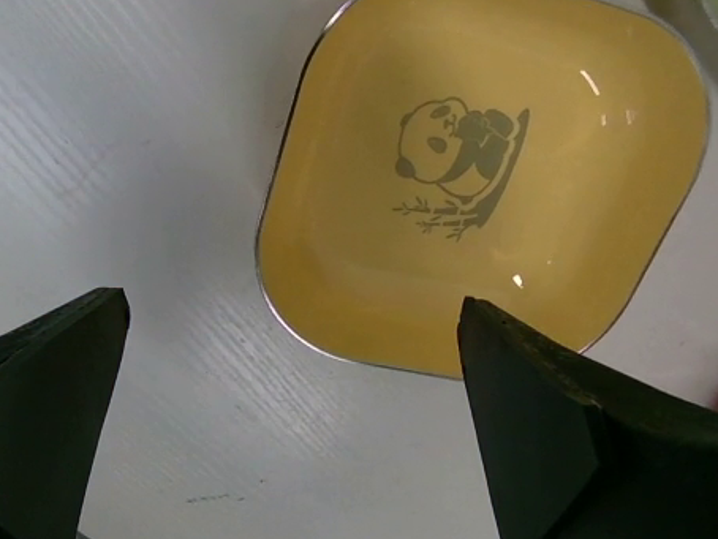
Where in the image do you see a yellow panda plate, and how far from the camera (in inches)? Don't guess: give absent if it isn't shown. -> (487, 169), 9.5 in
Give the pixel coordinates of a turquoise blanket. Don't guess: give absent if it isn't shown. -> absent
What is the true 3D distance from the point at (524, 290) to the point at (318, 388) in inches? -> 3.9
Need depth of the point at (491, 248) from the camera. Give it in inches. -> 10.2
